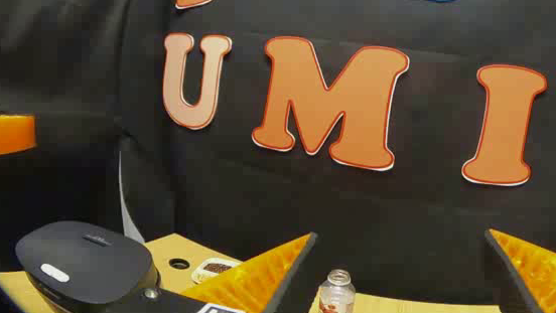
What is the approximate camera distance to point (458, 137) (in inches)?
23.69

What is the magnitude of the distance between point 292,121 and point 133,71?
0.61 m

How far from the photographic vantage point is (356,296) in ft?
2.35

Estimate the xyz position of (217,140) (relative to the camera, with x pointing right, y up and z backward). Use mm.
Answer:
(-170, 43, -889)

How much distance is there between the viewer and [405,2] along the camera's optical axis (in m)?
0.61

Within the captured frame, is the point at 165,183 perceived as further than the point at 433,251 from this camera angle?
Yes

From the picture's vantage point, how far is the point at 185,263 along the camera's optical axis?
81.0cm

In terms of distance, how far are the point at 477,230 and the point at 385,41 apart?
53.8cm

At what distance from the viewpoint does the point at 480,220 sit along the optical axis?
60.5 cm

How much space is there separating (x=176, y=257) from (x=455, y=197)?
737 millimetres

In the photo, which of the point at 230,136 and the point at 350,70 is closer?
the point at 350,70

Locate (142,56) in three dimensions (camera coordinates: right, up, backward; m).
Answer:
(-0.482, 0.332, -0.983)

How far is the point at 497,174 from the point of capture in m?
0.57

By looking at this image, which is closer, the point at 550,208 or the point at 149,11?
the point at 550,208

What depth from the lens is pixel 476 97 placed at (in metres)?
0.57

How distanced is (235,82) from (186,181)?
0.37 metres

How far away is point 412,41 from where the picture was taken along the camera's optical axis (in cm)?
61.7
